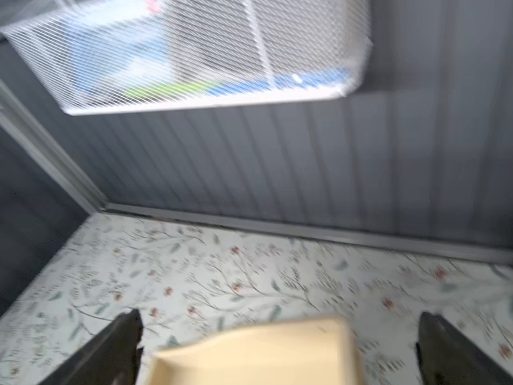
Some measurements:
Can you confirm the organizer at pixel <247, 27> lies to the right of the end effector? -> Nope.
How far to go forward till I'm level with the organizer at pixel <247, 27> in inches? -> 8 in.
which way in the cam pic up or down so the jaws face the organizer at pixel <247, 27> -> Up.
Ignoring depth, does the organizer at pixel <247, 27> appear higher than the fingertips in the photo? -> Yep.
